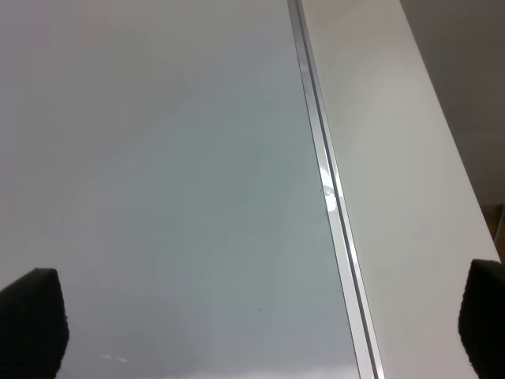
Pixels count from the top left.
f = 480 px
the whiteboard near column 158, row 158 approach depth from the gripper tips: 14.7 in.
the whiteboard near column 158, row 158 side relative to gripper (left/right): Left.
